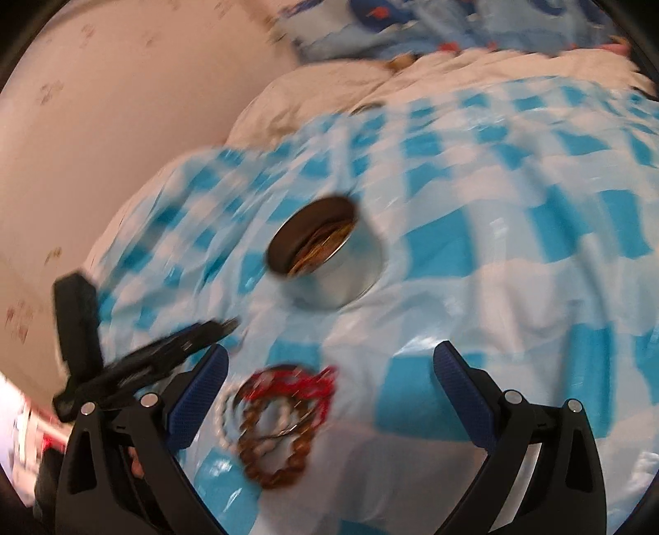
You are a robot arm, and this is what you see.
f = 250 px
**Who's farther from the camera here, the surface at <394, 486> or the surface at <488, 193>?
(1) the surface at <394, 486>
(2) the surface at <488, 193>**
2

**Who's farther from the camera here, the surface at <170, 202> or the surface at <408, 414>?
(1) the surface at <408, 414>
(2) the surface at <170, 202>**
2

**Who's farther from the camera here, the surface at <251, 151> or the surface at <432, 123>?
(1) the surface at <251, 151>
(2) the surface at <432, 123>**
1

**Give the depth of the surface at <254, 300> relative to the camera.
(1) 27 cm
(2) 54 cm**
1

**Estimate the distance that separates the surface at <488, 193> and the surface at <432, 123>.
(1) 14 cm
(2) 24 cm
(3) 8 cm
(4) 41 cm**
2

